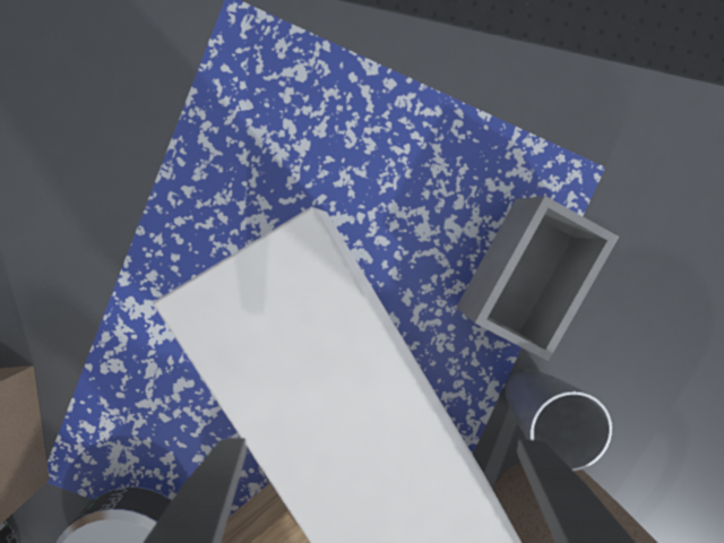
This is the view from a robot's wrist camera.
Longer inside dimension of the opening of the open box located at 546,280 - 2.9 inches
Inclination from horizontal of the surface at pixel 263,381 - 0°
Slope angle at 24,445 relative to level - 90°
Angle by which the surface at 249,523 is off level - 90°
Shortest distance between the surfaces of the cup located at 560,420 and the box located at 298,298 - 1.3 inches
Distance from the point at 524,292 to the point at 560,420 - 3.4 inches
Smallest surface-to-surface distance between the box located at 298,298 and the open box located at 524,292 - 1.7 inches
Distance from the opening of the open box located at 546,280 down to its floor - 1.7 inches
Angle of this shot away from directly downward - 7°
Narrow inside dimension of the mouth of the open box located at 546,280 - 1.6 inches
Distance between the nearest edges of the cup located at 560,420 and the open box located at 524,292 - 0.5 inches
